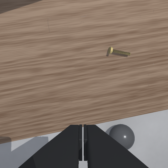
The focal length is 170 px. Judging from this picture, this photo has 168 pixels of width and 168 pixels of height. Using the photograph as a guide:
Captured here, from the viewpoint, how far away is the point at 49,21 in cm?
20.3

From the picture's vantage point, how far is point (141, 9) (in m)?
0.218

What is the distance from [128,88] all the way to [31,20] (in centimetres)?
16.5

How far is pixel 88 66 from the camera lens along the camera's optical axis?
232mm

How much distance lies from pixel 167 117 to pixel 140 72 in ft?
0.346

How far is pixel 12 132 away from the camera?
0.811 ft

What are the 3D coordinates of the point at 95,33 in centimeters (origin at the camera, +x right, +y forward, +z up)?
(1.5, 21.8, 6.6)

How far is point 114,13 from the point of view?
214 millimetres

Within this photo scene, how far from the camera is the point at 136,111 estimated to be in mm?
273

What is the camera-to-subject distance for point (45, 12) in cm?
19.9

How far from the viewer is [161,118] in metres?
0.291

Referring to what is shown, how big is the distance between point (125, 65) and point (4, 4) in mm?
171

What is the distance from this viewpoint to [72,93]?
0.794ft

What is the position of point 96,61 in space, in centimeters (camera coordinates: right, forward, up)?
(1.7, 23.2, 3.1)

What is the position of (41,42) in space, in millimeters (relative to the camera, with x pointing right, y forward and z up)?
(-54, 210, 52)
